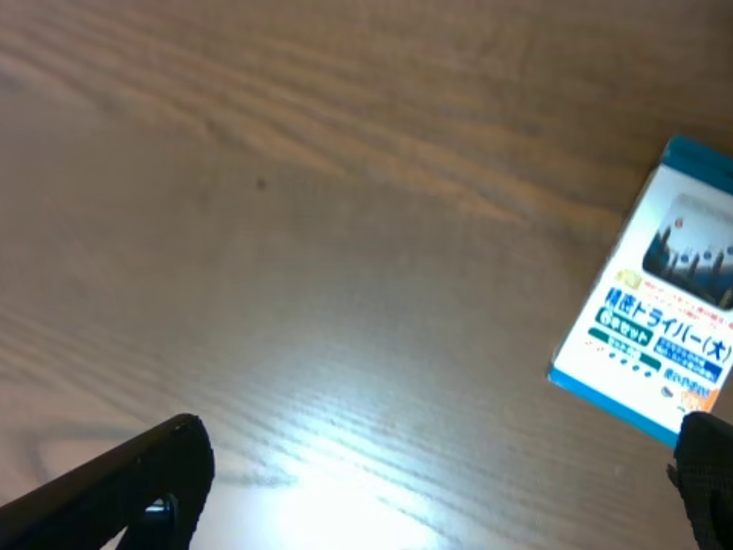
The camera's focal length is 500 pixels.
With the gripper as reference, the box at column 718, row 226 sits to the right.
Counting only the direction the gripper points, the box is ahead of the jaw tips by 16.0 centimetres.
